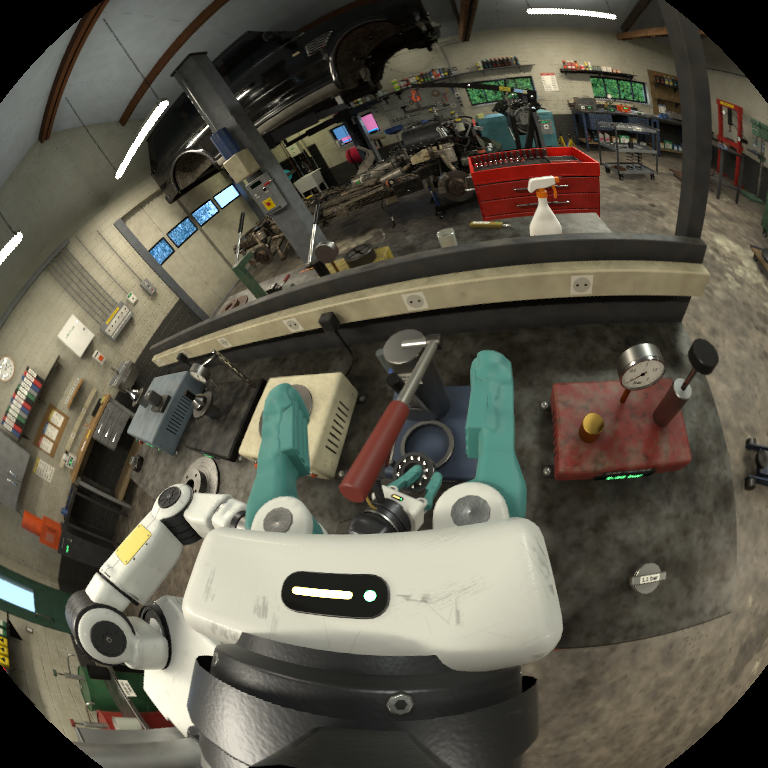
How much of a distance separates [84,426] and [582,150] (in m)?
9.414

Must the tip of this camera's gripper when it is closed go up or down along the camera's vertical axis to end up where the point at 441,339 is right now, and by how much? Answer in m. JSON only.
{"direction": "up", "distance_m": 0.067}

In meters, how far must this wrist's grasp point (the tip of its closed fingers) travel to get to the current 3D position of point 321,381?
0.578

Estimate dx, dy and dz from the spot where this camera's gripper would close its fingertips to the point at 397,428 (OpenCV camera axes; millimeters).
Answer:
(12, 38, 129)

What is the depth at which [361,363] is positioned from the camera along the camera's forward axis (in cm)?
80.9

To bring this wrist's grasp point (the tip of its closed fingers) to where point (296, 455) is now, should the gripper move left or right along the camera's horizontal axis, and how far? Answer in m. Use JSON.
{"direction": "left", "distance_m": 0.031}

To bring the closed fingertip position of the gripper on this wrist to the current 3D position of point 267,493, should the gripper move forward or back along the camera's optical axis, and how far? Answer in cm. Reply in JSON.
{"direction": "back", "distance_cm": 4.4}

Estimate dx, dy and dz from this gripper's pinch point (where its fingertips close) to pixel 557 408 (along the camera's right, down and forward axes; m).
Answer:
(0.316, 0.043, 0.332)

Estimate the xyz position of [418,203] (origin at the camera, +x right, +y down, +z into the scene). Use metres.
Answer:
(0.509, -2.665, 3.635)

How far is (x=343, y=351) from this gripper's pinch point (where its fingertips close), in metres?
0.766

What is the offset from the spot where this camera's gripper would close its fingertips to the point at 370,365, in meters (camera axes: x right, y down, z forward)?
(-0.038, -0.052, 0.667)

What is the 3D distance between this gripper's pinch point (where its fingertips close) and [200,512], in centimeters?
40.8

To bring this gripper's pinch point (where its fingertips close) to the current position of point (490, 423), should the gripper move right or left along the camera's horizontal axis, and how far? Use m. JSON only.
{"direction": "right", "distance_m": 0.032}

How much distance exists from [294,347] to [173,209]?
519.3 cm

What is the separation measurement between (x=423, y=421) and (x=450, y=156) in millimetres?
3102

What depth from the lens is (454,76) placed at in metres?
3.136

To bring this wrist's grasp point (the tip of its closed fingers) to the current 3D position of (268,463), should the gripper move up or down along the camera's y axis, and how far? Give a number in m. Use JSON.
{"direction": "down", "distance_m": 0.026}

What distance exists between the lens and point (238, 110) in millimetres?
1474

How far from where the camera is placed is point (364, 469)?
0.676ft

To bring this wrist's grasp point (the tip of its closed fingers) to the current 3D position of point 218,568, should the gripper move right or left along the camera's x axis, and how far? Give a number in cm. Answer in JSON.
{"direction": "left", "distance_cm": 3.4}
